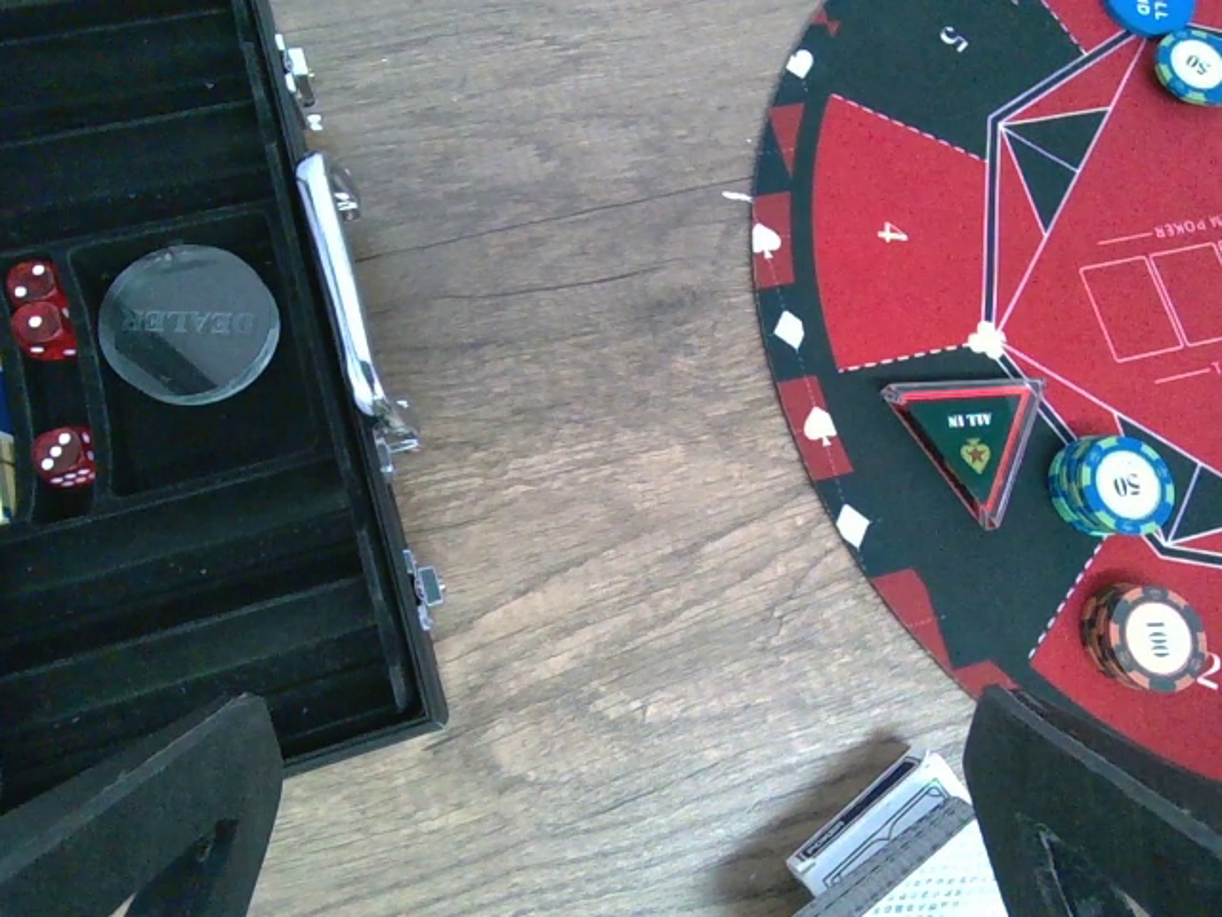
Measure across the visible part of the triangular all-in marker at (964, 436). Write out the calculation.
True span ≈ 5.3 cm
Endpoints: (962, 382), (968, 510)
Span in pixels = √((968 - 962)² + (510 - 382)²) = 128 px
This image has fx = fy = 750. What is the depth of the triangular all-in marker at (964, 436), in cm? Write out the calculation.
Distance from the camera = focal length · true span / span in pixels = 750 · 5.3 / 128 = 31.1 cm
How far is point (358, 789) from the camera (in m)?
0.256
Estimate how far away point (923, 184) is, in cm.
33.4
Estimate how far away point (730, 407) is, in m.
0.303
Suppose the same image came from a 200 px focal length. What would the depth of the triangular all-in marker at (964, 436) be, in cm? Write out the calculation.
Distance from the camera = focal length · true span / span in pixels = 200 · 5.3 / 128 = 8.3 cm
